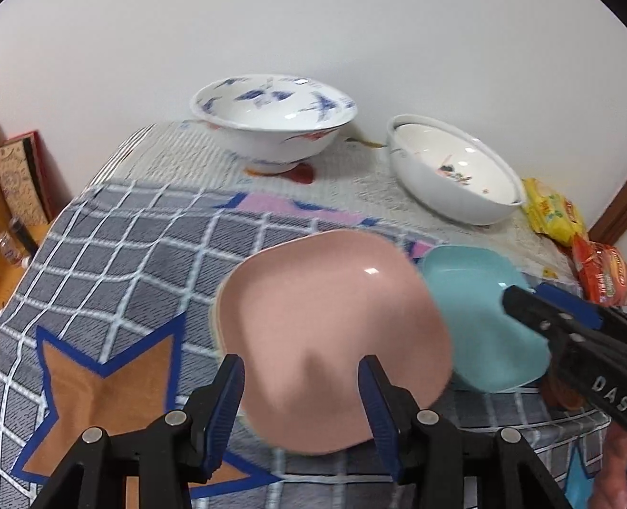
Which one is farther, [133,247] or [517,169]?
[517,169]

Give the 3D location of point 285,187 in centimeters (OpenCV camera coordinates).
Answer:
(-3.0, -7.4, 31.4)

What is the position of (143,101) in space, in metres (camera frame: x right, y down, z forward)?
(-0.266, -0.256, 0.368)

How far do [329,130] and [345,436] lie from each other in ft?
0.836

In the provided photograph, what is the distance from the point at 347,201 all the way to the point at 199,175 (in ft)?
0.557

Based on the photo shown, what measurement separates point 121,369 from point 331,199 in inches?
9.96

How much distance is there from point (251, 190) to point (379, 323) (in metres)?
0.191

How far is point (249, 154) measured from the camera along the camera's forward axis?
0.274m

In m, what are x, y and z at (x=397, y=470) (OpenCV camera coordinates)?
(0.023, 0.055, 0.058)

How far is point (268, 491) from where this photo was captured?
0.129 m

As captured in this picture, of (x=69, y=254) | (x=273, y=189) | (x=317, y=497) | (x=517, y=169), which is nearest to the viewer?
(x=317, y=497)

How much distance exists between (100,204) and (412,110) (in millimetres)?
430

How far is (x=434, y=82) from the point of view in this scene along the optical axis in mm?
349

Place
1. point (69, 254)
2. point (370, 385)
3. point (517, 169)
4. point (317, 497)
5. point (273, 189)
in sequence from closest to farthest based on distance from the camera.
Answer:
1. point (370, 385)
2. point (317, 497)
3. point (69, 254)
4. point (273, 189)
5. point (517, 169)

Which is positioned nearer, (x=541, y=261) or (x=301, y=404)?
(x=301, y=404)

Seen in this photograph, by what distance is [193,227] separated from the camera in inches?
9.27

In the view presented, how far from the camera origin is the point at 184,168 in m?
0.313

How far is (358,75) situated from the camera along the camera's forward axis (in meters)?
0.356

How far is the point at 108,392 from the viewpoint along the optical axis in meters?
0.139

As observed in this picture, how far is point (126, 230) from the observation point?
23.4 cm

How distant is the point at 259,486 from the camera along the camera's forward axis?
130mm

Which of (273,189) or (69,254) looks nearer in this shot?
(69,254)

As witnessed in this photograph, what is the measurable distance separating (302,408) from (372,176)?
289 mm
